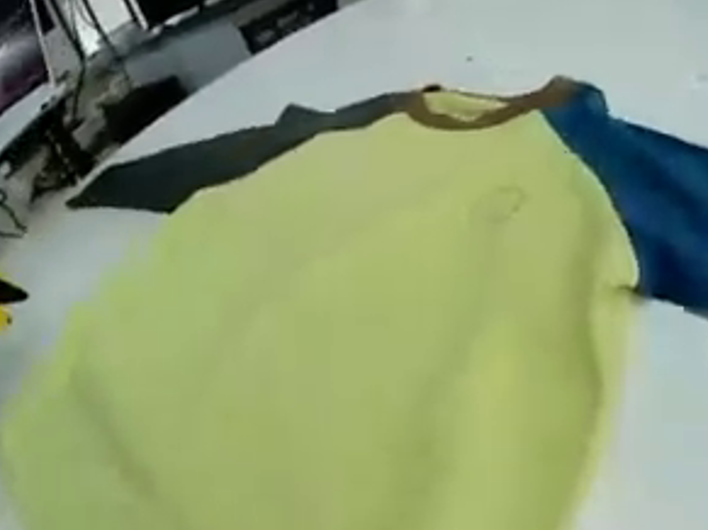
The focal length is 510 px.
Can you tell how far the spot at pixel <261, 103> is from the camera? Answer: ~585 mm.
Along the viewing direction, how far away is the spot at pixel <680, 514>? Answer: ~128 mm.
Which is more close to camera, the spot at pixel <302, 49> or the spot at pixel <132, 207>? Answer: The spot at pixel <132, 207>.
Quick one: depth of the spot at pixel <512, 492>? Answer: ~156 mm.
Please report the distance between the lens and the spot at pixel <648, 455>. Answer: ~148 mm.
What's the 3D distance the spot at pixel <261, 103> to the spot at pixel <641, 154>? Answer: ~441 mm.
Is the spot at pixel <641, 154> in excess of 100 mm from the lens? Answer yes or no. Answer: Yes.
